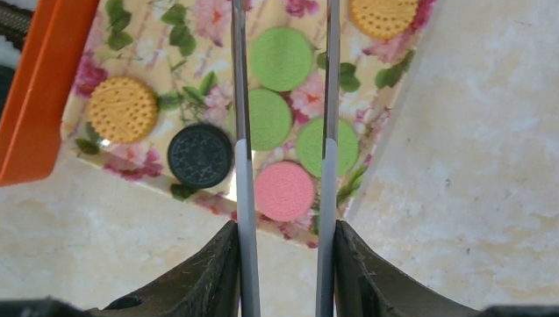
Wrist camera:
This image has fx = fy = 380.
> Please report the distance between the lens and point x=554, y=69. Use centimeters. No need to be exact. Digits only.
27
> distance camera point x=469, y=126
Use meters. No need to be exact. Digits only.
0.28
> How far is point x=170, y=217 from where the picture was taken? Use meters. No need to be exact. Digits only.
0.29
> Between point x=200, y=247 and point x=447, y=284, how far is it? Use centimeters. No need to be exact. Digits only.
20
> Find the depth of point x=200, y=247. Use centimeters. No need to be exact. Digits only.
29
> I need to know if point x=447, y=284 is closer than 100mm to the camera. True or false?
false
